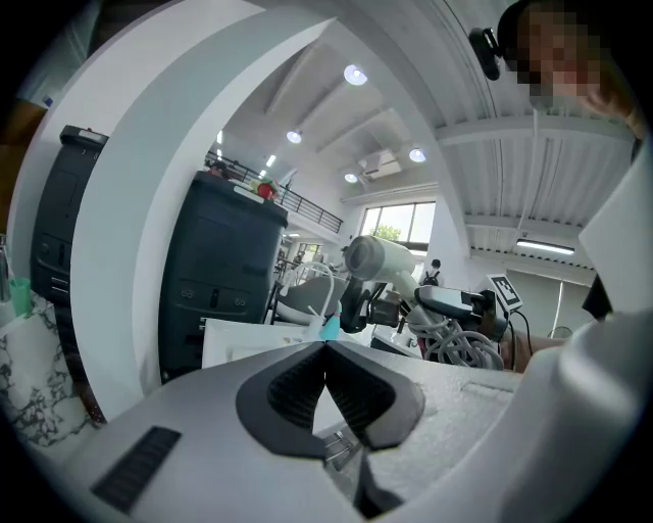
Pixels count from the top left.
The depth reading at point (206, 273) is 1.8 ft.
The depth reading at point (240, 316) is 2.2 ft.
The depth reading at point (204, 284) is 1.8 ft.
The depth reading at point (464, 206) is 6.9 ft.
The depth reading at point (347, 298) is 4.7 ft.
